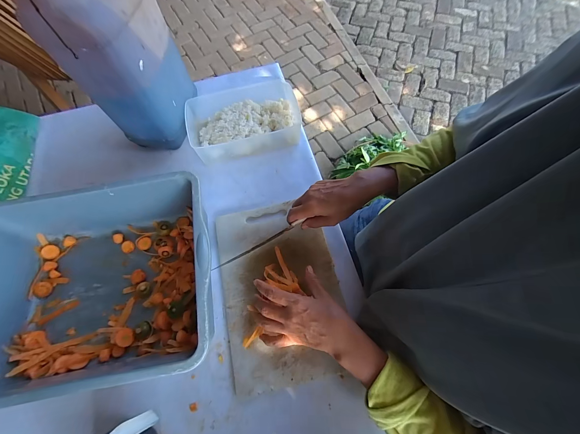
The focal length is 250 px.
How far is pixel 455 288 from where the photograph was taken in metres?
0.225

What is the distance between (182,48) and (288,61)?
32.09 inches

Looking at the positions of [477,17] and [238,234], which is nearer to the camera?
[238,234]

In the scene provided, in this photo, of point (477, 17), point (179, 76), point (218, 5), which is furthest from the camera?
point (218, 5)

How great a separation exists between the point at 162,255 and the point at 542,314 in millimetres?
474

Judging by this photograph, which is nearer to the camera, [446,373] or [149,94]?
[446,373]

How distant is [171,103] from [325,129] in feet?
3.819

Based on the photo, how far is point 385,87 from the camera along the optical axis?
162.9 cm

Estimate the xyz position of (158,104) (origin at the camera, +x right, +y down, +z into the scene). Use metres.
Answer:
(-0.231, -0.199, 0.431)

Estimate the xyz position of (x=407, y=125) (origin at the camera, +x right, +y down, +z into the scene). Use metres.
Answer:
(0.719, -0.561, 1.503)

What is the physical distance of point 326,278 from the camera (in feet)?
1.346

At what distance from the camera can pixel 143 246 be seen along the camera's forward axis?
442 millimetres

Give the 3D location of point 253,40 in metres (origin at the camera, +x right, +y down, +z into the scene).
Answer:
(-0.271, -1.309, 1.817)

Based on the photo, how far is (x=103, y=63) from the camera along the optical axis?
343mm

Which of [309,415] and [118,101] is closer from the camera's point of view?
[309,415]

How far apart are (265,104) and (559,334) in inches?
21.12

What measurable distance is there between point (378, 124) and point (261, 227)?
1.309 metres

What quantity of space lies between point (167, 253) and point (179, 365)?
202 mm

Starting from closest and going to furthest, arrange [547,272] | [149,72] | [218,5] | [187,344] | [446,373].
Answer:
[547,272] → [446,373] → [187,344] → [149,72] → [218,5]

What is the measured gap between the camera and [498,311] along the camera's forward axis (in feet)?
0.607

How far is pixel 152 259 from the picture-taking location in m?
0.436

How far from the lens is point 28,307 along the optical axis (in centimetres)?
42.1

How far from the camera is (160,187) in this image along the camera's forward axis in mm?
389
